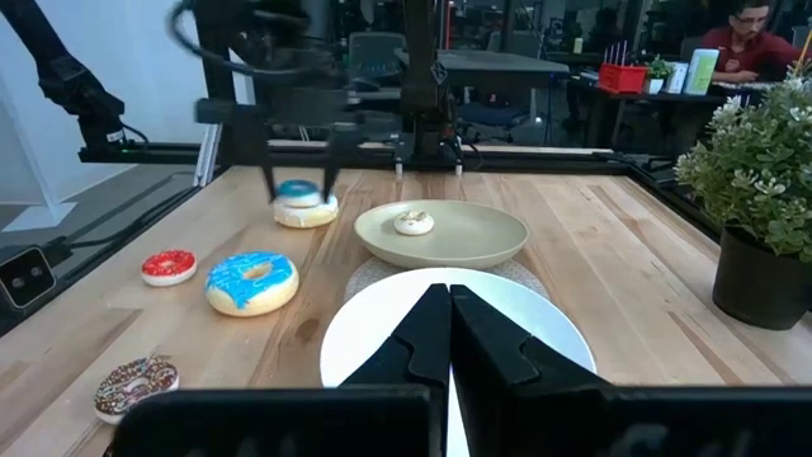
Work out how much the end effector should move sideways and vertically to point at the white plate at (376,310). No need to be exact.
0.04 m left; 0.13 m down

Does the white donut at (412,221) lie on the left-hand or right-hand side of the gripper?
Left

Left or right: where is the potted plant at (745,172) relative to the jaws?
Right

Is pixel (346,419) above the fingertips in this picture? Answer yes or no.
No

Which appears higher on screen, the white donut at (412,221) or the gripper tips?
The white donut at (412,221)

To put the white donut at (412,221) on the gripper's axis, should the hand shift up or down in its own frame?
Down

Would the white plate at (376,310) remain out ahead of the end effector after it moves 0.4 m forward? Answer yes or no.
No

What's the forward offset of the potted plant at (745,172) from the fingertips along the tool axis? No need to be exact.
0.22 m

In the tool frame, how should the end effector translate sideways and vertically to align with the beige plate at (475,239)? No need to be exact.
0.06 m right; 0.13 m down

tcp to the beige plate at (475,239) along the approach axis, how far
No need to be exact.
0.36 m

